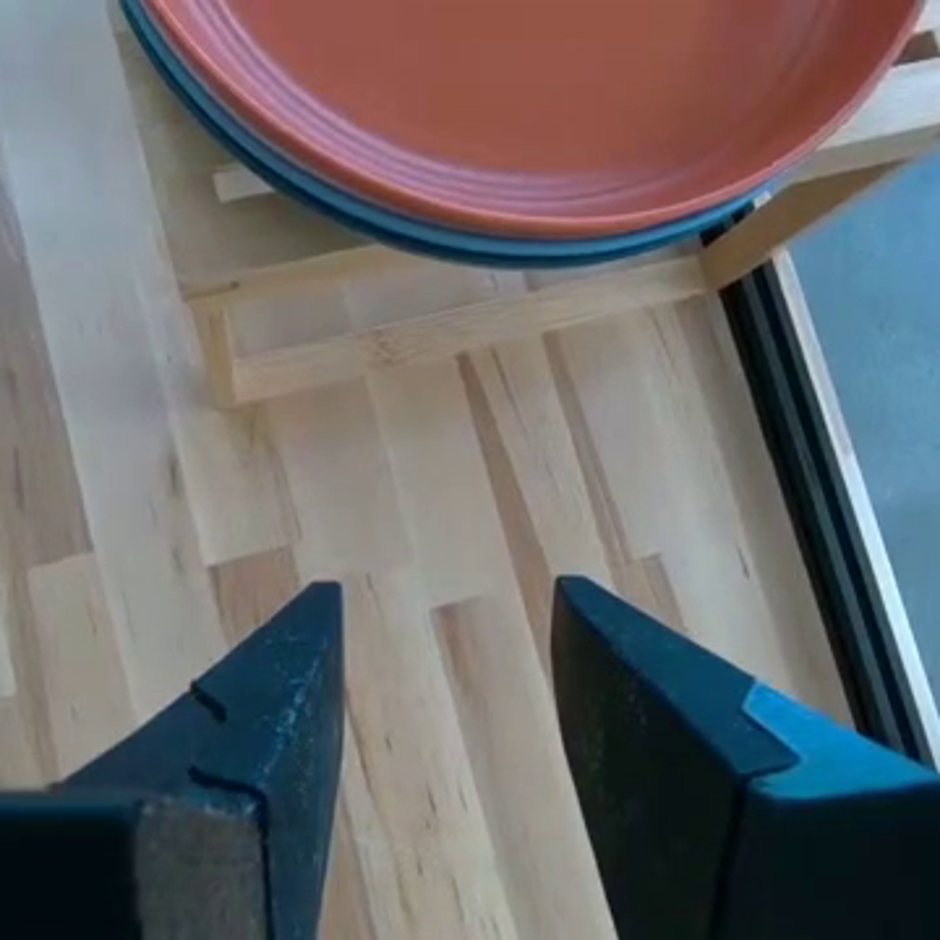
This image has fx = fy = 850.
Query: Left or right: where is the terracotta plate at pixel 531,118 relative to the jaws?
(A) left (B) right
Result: (B)
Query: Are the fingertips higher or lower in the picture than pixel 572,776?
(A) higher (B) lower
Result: (A)
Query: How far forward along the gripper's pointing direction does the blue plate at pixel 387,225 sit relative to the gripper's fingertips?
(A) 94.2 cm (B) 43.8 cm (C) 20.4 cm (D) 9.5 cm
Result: (D)
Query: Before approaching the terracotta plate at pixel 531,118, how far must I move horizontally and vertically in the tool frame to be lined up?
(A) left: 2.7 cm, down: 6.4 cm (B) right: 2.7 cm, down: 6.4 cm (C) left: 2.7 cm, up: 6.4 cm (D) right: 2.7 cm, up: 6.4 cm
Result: (D)
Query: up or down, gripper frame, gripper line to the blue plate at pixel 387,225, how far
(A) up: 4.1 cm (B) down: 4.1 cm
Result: (A)
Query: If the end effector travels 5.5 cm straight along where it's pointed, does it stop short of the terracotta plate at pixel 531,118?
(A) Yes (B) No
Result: (A)
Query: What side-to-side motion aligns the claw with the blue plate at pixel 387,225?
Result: Left: 0.7 cm.
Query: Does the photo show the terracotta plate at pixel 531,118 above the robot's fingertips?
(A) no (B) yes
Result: (B)
